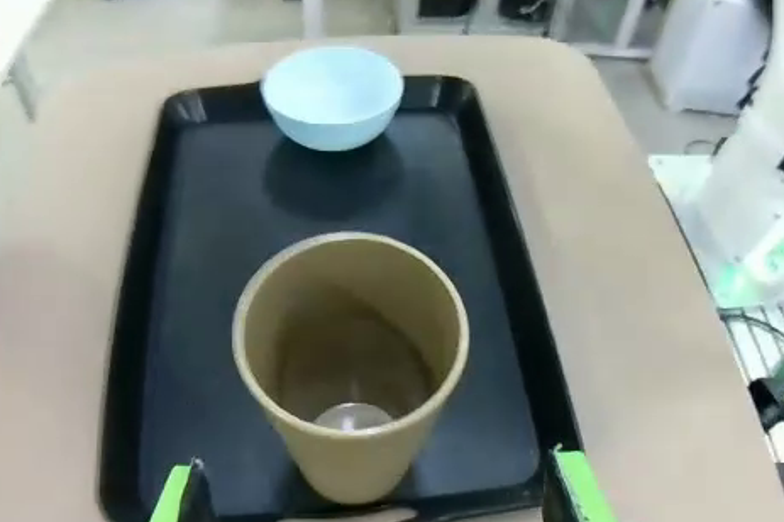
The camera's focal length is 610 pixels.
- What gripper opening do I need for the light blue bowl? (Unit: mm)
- approximately 110 mm
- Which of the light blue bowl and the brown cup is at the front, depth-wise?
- the brown cup
